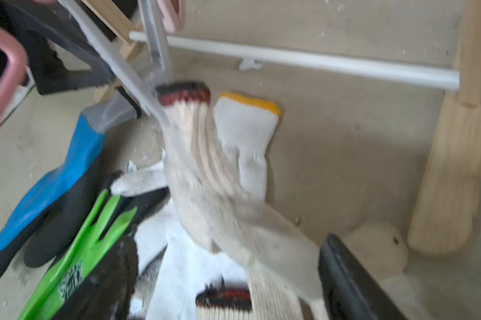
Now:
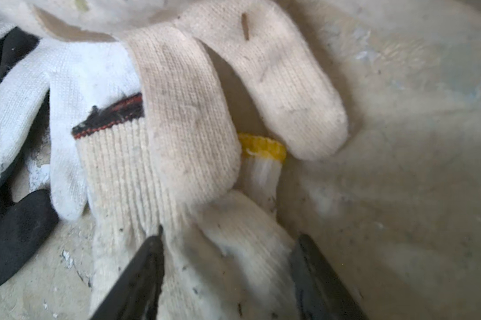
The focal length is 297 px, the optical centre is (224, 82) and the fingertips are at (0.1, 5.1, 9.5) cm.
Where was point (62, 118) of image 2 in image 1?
[169, 273]
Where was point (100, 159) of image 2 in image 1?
out of view
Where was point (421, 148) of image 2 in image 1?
out of view
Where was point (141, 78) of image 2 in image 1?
[250, 287]
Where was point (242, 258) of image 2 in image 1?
out of view
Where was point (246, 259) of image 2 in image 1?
out of view
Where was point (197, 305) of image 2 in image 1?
out of view
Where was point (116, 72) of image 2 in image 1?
[223, 264]
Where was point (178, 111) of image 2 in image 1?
out of view
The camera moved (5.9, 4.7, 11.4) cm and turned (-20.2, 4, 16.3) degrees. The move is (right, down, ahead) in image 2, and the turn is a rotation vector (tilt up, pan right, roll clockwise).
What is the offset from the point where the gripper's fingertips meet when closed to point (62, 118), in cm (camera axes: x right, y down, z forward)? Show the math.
Same point in image 1: (169, 273)
Lens distortion: small
Without the rotation = (169, 273) rotated by (20.2, -4, -16.3) degrees = (192, 159)
Shift in x = 192 - 62 = 130 px
Pixels from centre = 192 - 224 = -32 px
Depth = (focal length * move right - pixels from centre * move ahead) / shift = (297 * 5.9 - (-32) * 11.4) / 130 = (1752.3 - (-364.8)) / 130 = 2117.1 / 130 = 16.3 cm
Right of the camera ~ -8.9 cm
Down from the camera ~ 1.8 cm
Offset = (right, down, depth) - fingertips = (-8.9, 1.8, 16.3) - (0.1, 5.1, 9.5) = (-9.0, -3.3, 6.8) cm
Between the fingers? no
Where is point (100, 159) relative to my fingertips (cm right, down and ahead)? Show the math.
Same point in image 1: out of view, so can't triangulate
Estimated depth ~ 12.7 cm
Right of the camera ~ -5.3 cm
Down from the camera ~ 3.1 cm
Offset = (right, down, depth) - fingertips = (-5.3, 3.1, 12.7) - (0.1, 5.1, 9.5) = (-5.4, -2.0, 3.2) cm
Between the fingers? no
